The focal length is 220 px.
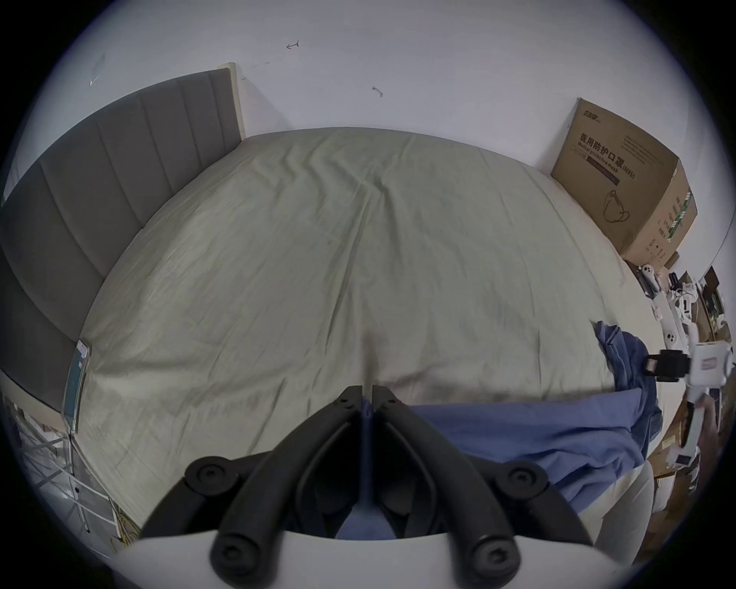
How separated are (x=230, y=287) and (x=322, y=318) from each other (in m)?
0.128

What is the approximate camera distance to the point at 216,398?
6.24 inches

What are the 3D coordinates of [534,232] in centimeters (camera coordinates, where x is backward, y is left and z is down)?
(-35.1, -33.9, -12.8)

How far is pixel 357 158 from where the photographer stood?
46.9 centimetres

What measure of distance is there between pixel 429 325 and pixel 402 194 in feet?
0.865

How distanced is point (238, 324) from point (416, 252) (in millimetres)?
233

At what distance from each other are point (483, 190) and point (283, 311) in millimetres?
495

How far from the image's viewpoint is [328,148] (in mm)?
516

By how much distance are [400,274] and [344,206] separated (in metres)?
0.162

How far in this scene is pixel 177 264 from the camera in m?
0.251

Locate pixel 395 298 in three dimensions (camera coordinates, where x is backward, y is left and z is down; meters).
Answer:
(-0.237, -0.030, 0.003)

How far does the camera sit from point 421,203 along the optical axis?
0.357 metres

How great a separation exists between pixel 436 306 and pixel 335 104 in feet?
2.932

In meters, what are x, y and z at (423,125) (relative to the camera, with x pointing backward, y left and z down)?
(-0.698, -0.223, -0.693)

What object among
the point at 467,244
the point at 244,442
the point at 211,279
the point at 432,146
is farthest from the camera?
the point at 432,146

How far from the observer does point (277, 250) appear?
0.270 meters

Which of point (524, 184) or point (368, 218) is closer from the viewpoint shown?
point (368, 218)

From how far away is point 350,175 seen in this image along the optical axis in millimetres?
405

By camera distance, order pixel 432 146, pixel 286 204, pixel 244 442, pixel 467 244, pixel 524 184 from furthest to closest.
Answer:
pixel 432 146
pixel 524 184
pixel 286 204
pixel 467 244
pixel 244 442

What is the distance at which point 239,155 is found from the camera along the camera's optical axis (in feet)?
1.755

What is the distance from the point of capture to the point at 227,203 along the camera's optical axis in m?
0.344

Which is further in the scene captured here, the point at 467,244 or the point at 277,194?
the point at 277,194

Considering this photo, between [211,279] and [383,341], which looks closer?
[383,341]
